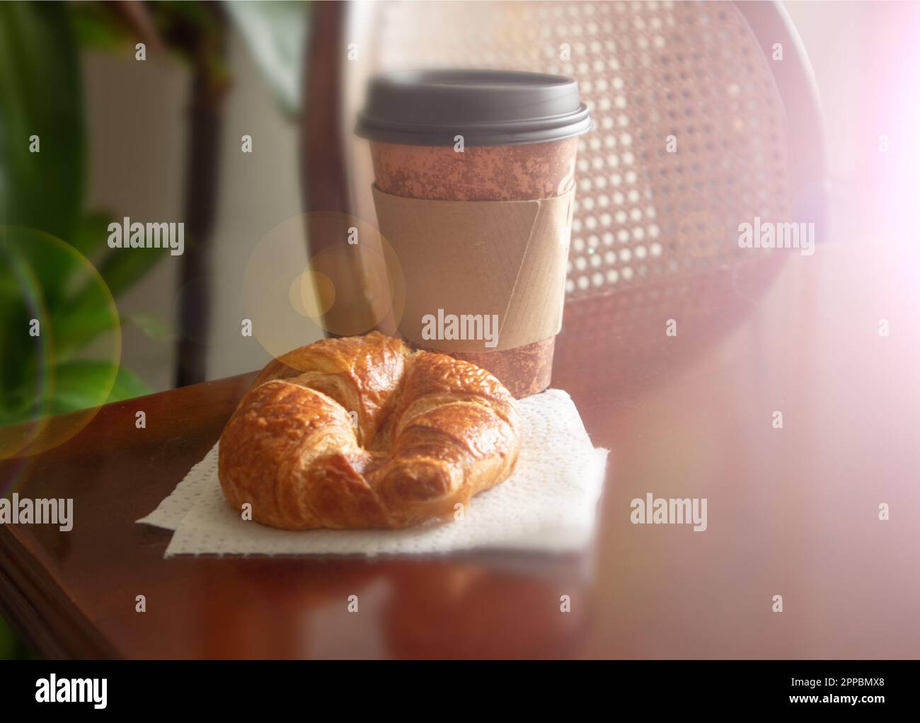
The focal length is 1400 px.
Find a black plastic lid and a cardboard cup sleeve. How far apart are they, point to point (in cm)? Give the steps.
Black plastic lid: at (471, 107), depth: about 54.8 cm
Cardboard cup sleeve: at (479, 269), depth: about 57.7 cm
Offset in the image plane: about 6.2 cm
Depth offset = 57.7 - 54.8 = 2.9 cm
Straight-line distance = sqrt(offset in the image plane^2 + depth offset^2) = sqrt(6.2^2 + 2.9^2) = 6.8 cm
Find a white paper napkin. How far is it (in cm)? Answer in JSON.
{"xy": [487, 521], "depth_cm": 49.0}
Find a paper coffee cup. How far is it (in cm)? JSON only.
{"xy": [478, 211], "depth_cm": 56.7}
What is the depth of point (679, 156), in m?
0.795
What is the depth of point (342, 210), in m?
0.656
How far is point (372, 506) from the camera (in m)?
0.478
